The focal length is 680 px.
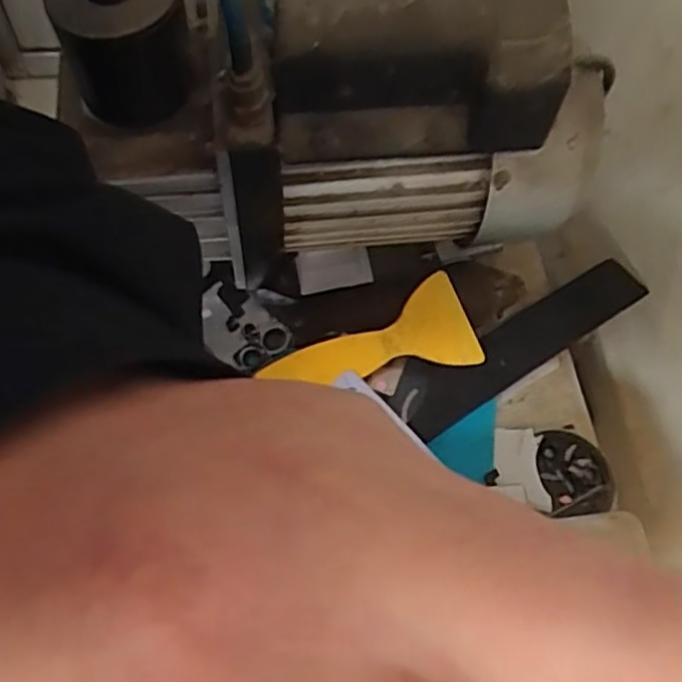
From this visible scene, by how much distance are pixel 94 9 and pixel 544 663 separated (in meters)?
0.294

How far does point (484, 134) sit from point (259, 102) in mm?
112

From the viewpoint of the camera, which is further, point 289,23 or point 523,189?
point 523,189

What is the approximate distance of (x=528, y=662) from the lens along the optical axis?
0.256 feet

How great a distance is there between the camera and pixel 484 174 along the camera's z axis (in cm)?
36.4

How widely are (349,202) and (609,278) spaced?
20.5cm

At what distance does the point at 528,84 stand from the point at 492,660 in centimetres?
29.1

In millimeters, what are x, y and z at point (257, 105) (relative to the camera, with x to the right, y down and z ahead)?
(-38, -103, 303)

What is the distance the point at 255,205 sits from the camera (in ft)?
1.142

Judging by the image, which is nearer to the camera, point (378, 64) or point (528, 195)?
point (378, 64)

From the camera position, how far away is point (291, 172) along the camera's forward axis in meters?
0.343

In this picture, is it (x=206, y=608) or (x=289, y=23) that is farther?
(x=289, y=23)

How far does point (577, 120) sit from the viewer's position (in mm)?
358

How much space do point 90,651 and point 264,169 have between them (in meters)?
0.274

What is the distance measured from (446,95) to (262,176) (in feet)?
0.318

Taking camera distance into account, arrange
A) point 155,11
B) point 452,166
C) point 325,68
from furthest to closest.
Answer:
point 452,166, point 325,68, point 155,11

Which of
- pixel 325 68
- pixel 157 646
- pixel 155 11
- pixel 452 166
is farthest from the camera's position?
pixel 452 166

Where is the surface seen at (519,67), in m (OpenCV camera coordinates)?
(0.077, -0.120, 0.316)

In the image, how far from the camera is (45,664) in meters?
0.076

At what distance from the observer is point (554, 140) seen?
0.356 meters

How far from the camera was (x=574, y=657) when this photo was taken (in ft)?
0.253

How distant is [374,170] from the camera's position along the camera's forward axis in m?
0.353

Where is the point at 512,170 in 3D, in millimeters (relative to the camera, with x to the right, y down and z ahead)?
(85, -86, 360)
